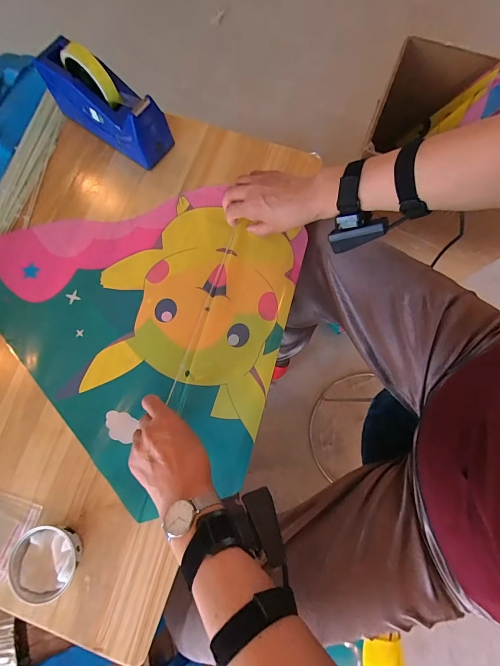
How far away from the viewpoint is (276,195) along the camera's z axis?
0.451 m

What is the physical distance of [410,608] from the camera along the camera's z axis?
1.342 ft

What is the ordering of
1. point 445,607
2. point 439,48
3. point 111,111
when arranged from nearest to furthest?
point 445,607, point 111,111, point 439,48

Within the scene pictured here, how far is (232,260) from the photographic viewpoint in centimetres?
53.3

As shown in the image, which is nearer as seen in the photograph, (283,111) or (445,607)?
(445,607)

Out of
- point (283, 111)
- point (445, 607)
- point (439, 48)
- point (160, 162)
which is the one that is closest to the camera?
point (445, 607)

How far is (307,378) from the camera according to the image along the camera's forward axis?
105.8cm

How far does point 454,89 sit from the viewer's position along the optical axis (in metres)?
0.861

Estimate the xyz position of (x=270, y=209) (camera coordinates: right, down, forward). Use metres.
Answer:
(0.027, -0.168, 0.455)

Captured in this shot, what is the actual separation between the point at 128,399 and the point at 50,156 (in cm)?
44.9

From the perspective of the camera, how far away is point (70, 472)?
1.541ft

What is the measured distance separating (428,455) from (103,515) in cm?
42.2

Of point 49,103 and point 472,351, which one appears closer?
point 472,351

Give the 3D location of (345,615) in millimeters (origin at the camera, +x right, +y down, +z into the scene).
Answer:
(117, 343, 408)

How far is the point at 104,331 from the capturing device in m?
0.516

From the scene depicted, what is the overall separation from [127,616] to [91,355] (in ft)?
1.133

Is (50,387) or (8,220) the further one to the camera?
(8,220)

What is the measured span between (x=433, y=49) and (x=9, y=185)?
921 millimetres

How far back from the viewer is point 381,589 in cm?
41.2

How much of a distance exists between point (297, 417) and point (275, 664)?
82.5cm

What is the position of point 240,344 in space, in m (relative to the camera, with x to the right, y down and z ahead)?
(-0.014, 0.017, 0.500)

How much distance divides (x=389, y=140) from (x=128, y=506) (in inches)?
45.68

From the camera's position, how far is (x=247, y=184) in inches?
19.14
